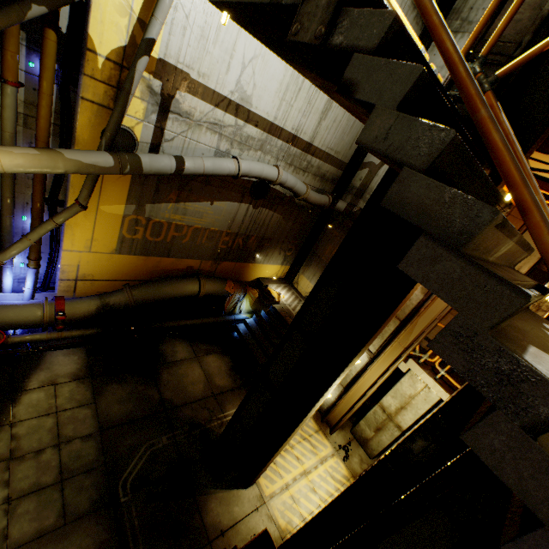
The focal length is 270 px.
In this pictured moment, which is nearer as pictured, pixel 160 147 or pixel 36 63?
pixel 36 63

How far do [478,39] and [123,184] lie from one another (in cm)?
788

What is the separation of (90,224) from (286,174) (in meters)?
6.03

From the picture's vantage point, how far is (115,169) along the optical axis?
6172mm

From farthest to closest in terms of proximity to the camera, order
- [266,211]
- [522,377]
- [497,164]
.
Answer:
[266,211] → [497,164] → [522,377]

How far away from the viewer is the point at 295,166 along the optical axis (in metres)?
10.4

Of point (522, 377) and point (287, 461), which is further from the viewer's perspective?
point (287, 461)

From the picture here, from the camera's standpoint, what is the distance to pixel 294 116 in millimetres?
9125

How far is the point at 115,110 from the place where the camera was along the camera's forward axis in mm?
6180

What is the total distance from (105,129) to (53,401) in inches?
258

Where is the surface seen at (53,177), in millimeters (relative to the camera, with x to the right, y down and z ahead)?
(-5652, -2469, 7023)

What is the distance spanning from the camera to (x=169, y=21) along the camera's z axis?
19.9ft

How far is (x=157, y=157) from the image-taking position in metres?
6.62

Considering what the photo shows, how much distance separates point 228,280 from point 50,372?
6060 mm

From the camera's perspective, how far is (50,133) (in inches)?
245

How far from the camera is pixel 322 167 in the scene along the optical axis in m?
11.2

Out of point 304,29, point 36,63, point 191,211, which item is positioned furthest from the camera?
point 191,211

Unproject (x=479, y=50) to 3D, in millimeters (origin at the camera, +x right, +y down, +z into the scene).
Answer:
(2378, -2597, 3178)

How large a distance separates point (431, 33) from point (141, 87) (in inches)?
278

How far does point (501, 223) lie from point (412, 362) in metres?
7.83

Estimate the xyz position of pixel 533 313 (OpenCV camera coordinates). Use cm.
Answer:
(238, 36, 251)

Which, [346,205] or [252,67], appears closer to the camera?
[252,67]

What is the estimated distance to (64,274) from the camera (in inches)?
324
